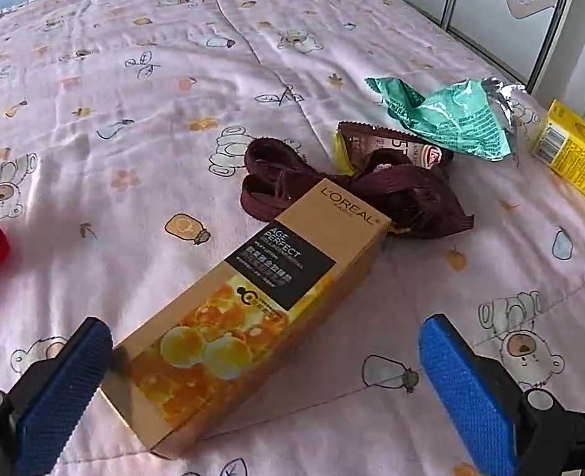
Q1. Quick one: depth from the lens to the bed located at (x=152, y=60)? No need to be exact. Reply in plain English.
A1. 12 inches, roughly.

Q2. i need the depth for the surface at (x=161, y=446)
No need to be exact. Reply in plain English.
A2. About 4 inches from the camera.

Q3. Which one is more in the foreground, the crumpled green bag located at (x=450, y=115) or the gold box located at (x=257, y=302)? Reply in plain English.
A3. The gold box.

